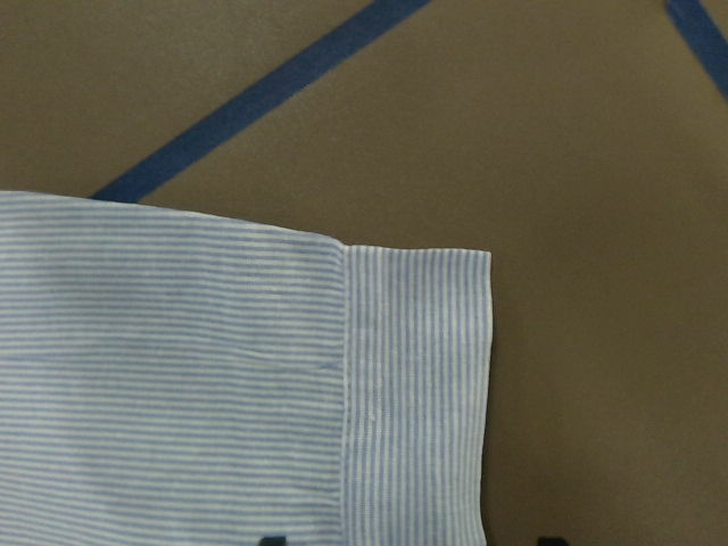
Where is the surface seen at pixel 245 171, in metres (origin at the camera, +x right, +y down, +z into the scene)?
(-0.038, -0.031, 0.165)

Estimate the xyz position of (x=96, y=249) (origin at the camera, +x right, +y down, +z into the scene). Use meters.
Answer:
(-0.084, -0.007, 0.164)

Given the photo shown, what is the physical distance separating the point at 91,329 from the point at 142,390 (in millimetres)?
25

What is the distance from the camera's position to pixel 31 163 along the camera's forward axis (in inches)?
6.69

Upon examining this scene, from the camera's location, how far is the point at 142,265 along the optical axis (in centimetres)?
16.3

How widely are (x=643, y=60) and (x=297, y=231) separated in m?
0.12

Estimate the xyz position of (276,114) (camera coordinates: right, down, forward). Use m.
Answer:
(-0.028, -0.049, 0.164)

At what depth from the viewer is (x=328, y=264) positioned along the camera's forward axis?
160mm

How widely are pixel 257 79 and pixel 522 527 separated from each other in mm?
161

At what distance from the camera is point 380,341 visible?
0.16 m

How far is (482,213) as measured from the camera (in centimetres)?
16.1

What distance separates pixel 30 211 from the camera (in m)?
0.17

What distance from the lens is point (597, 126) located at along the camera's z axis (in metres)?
0.16

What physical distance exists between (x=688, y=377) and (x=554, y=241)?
5.7cm

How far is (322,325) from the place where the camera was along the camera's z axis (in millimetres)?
160

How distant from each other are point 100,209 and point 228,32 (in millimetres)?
68

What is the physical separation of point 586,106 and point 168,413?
15.8 cm

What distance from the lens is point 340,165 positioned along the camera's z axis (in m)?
0.16
